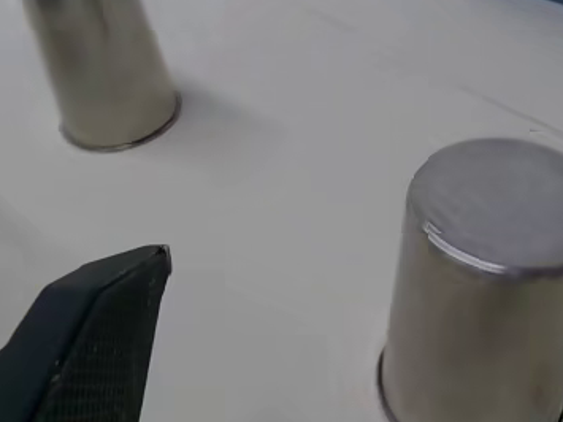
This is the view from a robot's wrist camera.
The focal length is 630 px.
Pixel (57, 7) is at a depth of 25.5 cm.
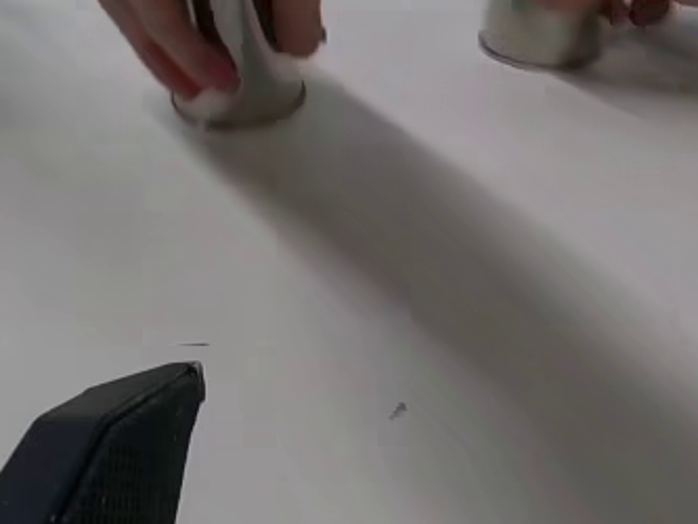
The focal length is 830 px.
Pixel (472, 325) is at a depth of 25.1 cm.
